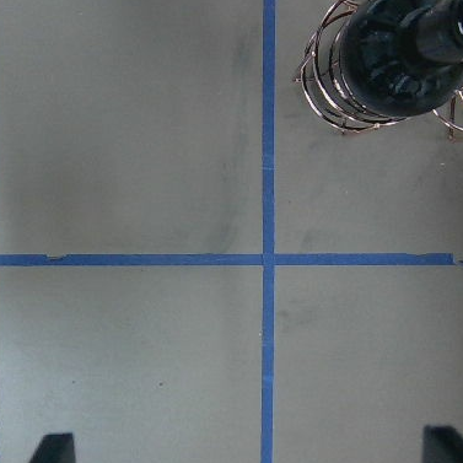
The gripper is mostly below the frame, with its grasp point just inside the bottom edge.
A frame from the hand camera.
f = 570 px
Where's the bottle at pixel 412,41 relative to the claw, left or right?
Easy: right.
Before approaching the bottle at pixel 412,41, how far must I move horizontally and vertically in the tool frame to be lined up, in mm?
Move 86 mm to the right and 138 mm up.
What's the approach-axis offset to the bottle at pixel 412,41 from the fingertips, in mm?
120 mm from the fingertips.
